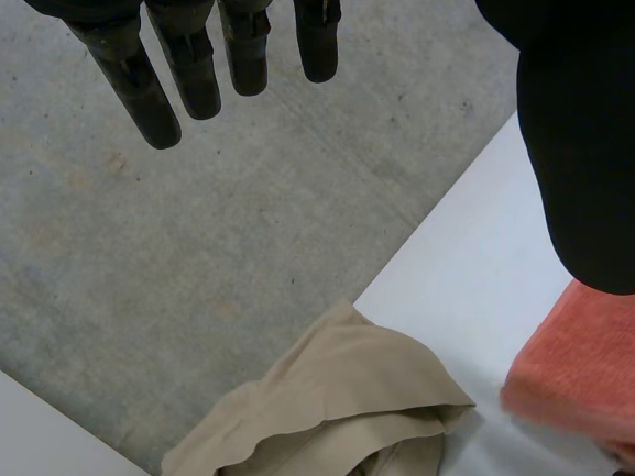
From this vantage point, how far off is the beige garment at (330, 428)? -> roughly 29 centimetres
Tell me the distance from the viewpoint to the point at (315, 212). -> roughly 69 centimetres
